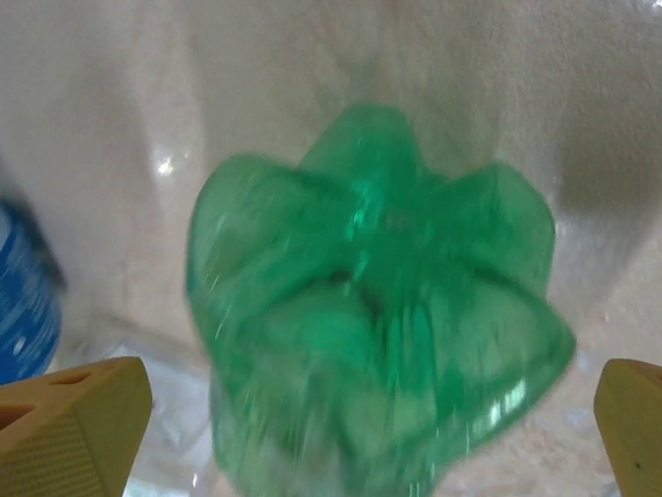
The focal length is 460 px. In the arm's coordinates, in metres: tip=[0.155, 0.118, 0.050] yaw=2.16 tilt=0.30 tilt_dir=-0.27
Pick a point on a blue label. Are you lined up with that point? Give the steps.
Blue label: at (29, 307)
Spot straight below the gripper: (405, 256)
Error right in the image ~ -0.108 m
Error up in the image ~ -0.020 m
Image right, in the arm's axes = (cos(yaw), sin(yaw)) = (cos(2.16), sin(2.16)) = (-0.556, 0.831)
Image up, in the arm's axes = (-sin(yaw), cos(yaw)) = (-0.831, -0.556)
Move = error right * image right + error up * image up = -0.108 * (-0.556, 0.831) + (-0.020) * (-0.831, -0.556) = (0.077, -0.079) m
Goal = tip + move = (0.155, 0.118) + (0.077, -0.079) = (0.232, 0.039) m
Distance to move = sqrt(0.077**2 + (-0.079)**2) = 0.110 m
Lined up (within 0.02 m)? 0.110 >= 0.02, so no
